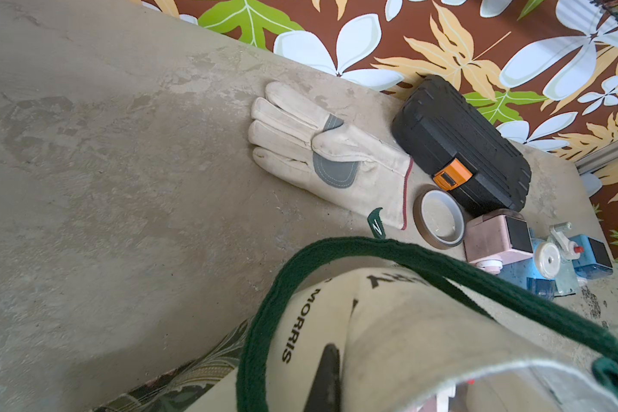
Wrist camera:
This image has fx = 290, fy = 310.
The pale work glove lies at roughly 15.3 in from the camera.
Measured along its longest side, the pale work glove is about 9.6 in.
